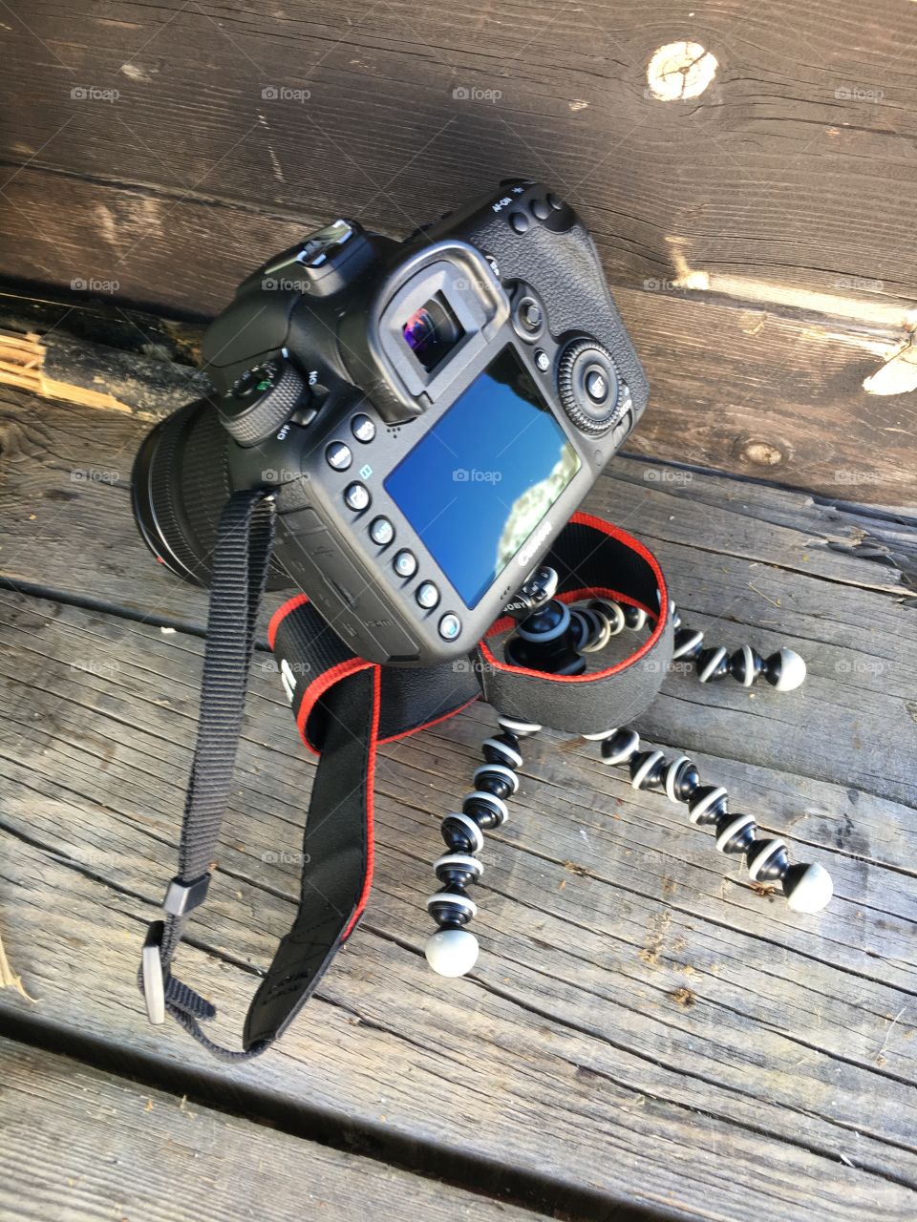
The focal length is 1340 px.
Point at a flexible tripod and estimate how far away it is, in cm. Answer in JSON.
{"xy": [620, 747], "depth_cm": 55.5}
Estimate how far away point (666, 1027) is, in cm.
53.7
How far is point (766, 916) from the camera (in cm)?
55.3
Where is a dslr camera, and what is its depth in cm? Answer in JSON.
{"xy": [404, 417], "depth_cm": 44.6}
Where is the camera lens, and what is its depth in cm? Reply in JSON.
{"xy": [184, 490], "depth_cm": 51.7}
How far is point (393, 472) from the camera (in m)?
0.448
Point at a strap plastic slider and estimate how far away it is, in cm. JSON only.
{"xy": [153, 973], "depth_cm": 44.3}
